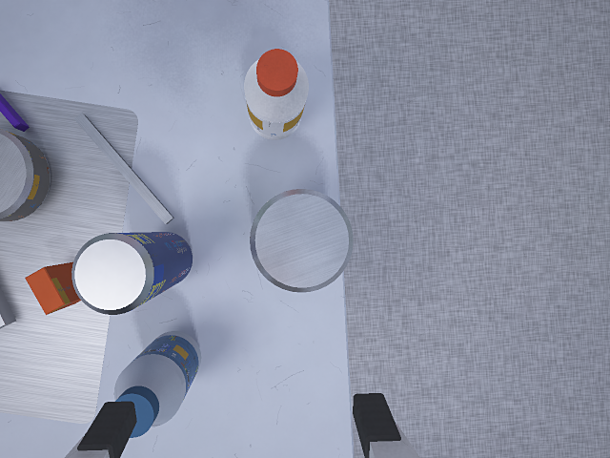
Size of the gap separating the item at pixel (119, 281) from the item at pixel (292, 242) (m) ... 0.062 metres
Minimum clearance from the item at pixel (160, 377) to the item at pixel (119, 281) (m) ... 0.045 metres
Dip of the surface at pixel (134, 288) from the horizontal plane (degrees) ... 0 degrees
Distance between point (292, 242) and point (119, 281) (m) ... 0.116 metres
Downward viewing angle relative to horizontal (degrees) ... 85 degrees
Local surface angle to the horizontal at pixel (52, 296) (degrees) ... 1 degree
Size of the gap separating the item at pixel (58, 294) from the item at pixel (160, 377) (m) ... 0.076 metres
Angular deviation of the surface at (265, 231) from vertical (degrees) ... 90 degrees
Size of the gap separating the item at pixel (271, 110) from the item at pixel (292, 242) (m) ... 0.060 metres
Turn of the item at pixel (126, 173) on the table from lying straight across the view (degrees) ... 49 degrees
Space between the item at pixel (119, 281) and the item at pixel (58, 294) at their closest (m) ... 0.054 metres
